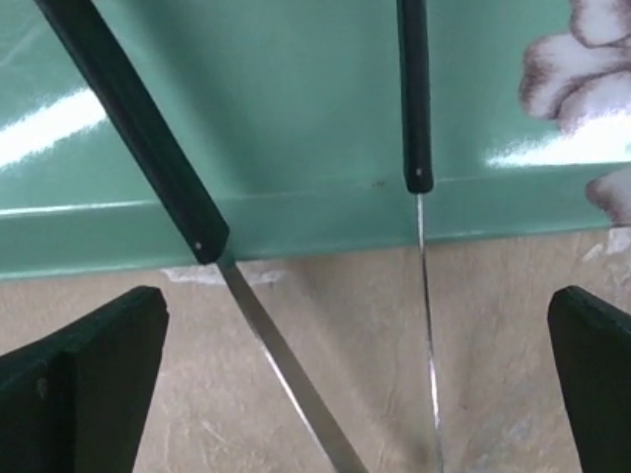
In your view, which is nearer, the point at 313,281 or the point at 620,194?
the point at 620,194

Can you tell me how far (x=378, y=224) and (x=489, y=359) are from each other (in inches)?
2.39

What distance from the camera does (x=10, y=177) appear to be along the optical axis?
17.4 cm

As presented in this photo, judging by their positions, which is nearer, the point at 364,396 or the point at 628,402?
the point at 628,402

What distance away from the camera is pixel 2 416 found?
86 mm

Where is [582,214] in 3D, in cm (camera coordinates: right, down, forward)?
(6.6, -0.5, 16.1)

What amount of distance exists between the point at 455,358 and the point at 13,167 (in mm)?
131

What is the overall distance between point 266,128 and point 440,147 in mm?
45

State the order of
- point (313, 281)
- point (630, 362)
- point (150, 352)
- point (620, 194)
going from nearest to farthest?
point (630, 362)
point (150, 352)
point (620, 194)
point (313, 281)

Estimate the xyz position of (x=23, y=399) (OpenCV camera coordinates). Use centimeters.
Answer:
(-3.8, 2.2, 9.1)

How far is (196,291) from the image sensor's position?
189mm

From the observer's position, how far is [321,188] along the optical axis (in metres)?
0.173

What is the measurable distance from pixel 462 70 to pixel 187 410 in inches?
4.92

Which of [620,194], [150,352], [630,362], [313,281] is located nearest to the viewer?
[630,362]

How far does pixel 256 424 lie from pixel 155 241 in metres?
0.067

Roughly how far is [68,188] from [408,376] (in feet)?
0.353

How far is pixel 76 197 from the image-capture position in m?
0.176

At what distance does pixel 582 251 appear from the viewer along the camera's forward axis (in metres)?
0.183

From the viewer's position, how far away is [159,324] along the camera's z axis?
14.9 centimetres

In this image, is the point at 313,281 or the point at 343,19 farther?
the point at 313,281

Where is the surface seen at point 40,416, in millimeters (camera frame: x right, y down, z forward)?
(-38, 25, 95)

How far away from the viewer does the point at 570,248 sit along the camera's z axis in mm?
183

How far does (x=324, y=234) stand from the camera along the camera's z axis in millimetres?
167
